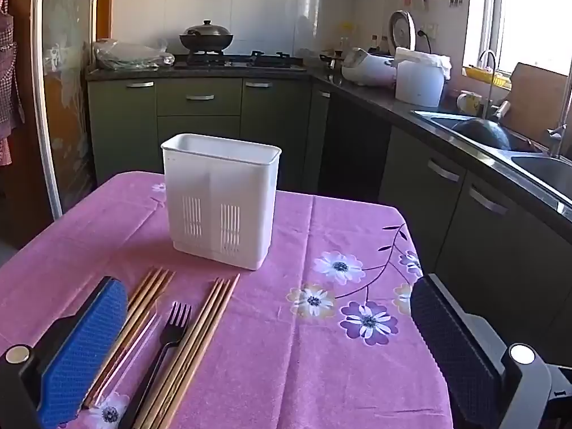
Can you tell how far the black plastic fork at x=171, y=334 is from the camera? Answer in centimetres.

34.2 centimetres

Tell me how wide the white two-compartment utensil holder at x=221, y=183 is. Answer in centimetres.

14.1 centimetres

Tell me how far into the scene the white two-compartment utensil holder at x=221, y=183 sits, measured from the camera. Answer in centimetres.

41.0 centimetres

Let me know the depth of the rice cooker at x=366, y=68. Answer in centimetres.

151.3 centimetres

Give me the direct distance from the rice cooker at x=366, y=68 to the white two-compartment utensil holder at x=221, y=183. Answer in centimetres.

133.6 centimetres

